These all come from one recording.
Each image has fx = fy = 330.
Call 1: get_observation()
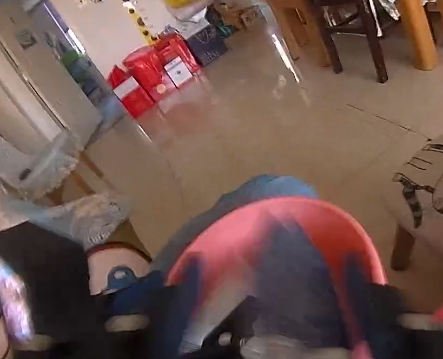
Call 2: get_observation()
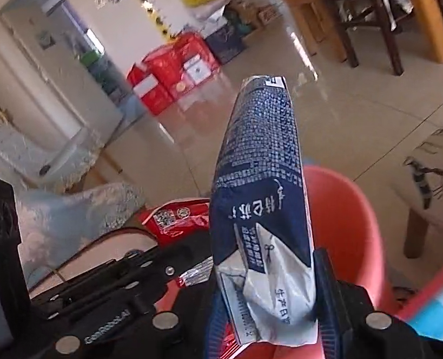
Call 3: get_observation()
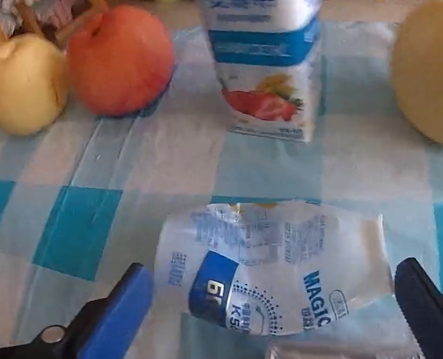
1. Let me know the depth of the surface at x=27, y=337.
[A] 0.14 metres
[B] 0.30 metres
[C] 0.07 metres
A
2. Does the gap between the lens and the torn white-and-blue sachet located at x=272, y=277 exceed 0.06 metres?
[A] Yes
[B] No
A
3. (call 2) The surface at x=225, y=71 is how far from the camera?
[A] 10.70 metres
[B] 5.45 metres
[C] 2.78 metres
C
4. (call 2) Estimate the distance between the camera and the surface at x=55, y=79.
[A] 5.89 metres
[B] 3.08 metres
B
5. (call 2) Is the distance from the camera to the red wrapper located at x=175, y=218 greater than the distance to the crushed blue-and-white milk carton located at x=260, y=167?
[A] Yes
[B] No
A
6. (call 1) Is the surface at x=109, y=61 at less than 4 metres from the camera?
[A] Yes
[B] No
A
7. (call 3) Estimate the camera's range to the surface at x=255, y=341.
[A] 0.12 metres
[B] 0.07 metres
A
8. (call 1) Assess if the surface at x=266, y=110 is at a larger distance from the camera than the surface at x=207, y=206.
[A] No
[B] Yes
B
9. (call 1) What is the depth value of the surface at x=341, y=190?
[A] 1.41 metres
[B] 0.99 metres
B
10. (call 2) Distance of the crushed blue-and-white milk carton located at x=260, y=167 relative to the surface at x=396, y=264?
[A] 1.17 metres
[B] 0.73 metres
B
